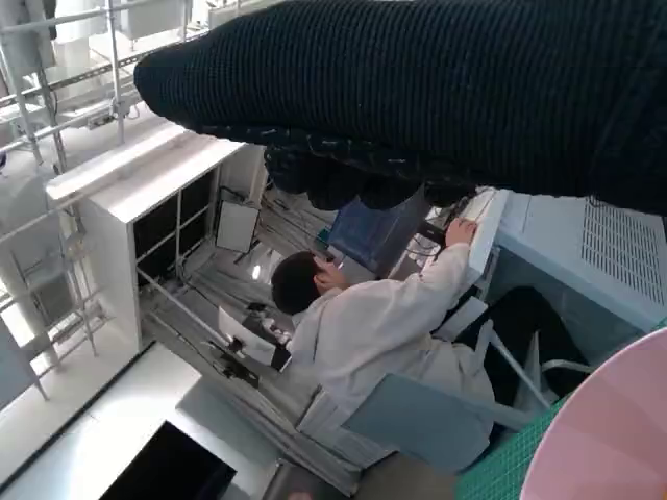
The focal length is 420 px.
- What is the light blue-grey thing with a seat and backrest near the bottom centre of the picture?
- It is a chair.
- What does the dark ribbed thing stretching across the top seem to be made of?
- It looks like a knitted or ribbed fabric.
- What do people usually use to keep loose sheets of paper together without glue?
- A paper clip or a stapler
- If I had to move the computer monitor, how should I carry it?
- With both hands, by its frame
- Let me know the depth of the spot at <537, 126>.
- approx. 6.2 cm
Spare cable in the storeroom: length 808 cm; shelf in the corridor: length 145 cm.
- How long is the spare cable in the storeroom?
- The spare cable is 808 cm long.
